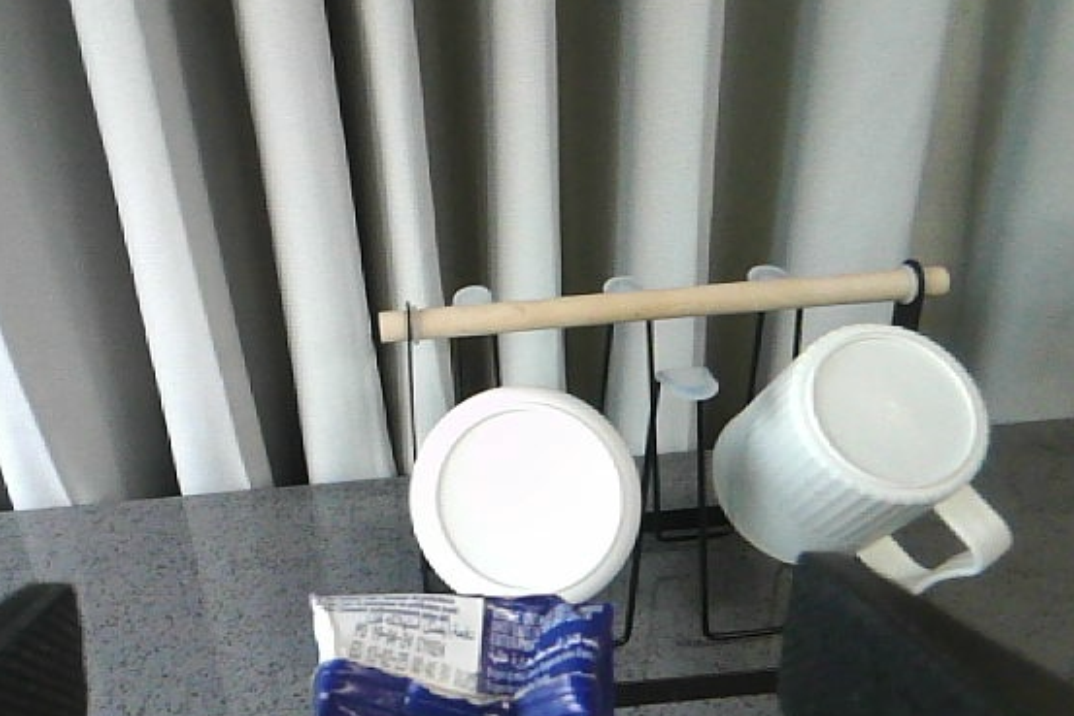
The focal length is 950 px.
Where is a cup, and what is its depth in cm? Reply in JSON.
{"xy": [865, 439], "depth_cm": 35.5}
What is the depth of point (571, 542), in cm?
33.8
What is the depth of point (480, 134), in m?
0.52
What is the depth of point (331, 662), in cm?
18.9
